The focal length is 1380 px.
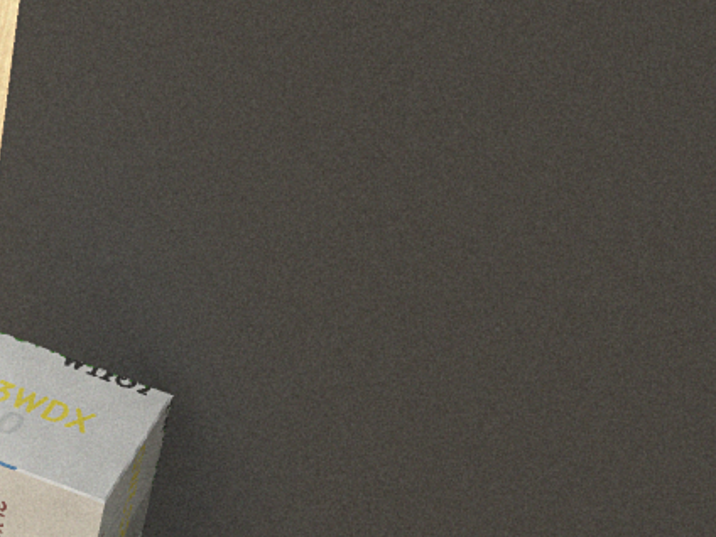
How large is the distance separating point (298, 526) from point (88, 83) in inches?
7.65

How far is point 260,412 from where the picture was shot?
479 mm

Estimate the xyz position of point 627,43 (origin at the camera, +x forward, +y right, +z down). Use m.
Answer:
(0.319, 0.063, -0.053)

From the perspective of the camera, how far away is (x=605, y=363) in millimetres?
342

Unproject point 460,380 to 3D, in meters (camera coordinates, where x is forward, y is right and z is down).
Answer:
(0.389, 0.029, 0.032)

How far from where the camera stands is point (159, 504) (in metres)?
0.553

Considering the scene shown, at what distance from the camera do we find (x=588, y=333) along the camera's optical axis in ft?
1.132

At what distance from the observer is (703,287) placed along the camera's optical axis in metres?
0.313

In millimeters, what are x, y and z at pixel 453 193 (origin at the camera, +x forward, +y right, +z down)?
(378, 26, -21)

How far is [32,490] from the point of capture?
0.470 metres

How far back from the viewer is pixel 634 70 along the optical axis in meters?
0.318

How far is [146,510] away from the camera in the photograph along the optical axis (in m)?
0.548

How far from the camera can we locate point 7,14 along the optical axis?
117.9cm
